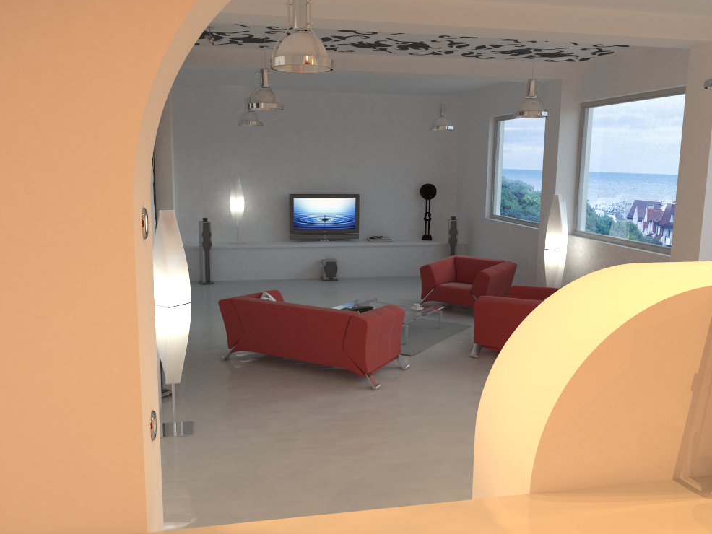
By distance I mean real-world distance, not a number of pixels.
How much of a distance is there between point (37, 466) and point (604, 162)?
25.8ft

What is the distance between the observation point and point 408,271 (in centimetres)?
1251

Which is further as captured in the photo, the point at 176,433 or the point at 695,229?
the point at 695,229

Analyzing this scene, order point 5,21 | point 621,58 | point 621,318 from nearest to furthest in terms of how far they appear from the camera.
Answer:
1. point 5,21
2. point 621,318
3. point 621,58

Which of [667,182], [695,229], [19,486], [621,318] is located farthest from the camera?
[667,182]

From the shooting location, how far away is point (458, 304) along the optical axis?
926cm

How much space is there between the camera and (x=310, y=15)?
12.2 ft

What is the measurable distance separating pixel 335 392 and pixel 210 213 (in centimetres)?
691

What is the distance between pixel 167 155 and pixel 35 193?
621 cm

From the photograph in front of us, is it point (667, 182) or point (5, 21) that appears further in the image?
point (667, 182)

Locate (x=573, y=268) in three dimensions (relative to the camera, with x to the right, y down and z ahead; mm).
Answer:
(2991, 15, 8811)

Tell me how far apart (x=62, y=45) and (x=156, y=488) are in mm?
1505

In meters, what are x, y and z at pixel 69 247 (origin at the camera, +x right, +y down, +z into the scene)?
(-0.82, -0.06, 1.82)

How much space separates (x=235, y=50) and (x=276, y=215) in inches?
196

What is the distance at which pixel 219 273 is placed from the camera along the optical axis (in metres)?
11.7

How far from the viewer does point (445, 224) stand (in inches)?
518

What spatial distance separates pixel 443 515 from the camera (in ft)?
6.97

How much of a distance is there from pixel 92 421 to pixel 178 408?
12.8ft

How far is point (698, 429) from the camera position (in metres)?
2.38

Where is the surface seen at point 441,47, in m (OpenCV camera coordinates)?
(0.99, -2.56, 7.46)

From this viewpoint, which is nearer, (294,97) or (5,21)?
(5,21)

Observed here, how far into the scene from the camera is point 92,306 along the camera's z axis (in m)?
1.86

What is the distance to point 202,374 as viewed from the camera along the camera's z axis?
6544mm
